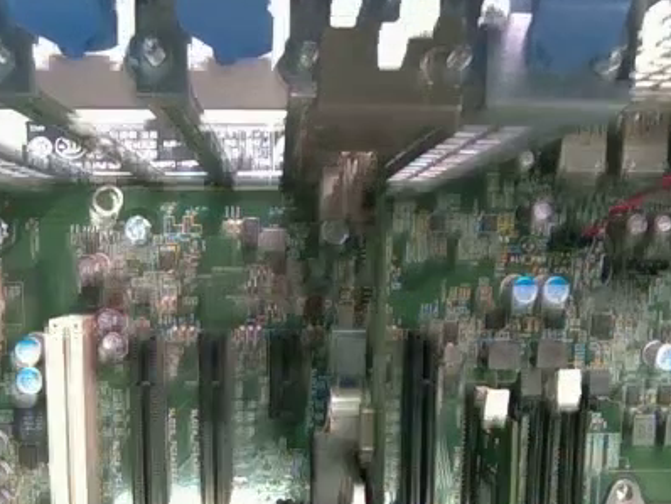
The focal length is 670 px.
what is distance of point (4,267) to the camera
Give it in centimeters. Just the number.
19.1
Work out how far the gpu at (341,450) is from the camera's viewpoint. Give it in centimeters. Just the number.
14.3
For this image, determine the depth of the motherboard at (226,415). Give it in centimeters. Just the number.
19.6
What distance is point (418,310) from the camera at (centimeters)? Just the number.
20.2
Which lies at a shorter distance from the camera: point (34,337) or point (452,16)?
point (452,16)
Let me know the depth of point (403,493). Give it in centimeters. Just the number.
19.9
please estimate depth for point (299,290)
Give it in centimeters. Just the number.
19.9
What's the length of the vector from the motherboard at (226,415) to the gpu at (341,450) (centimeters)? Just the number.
6.3
